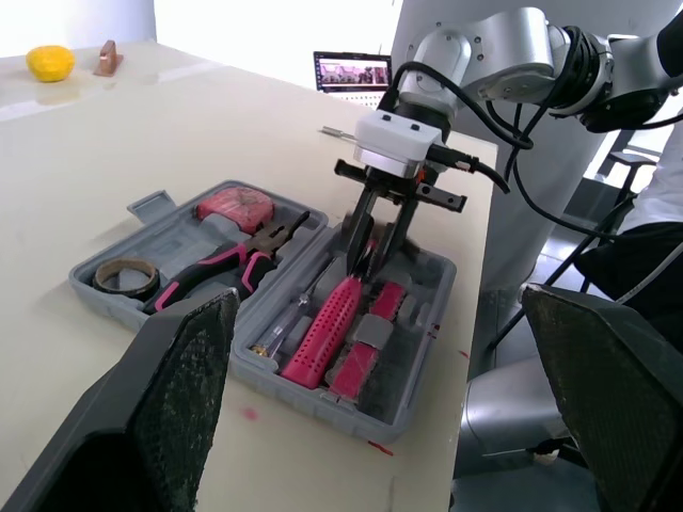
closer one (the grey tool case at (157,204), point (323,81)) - the grey tool case at (157,204)
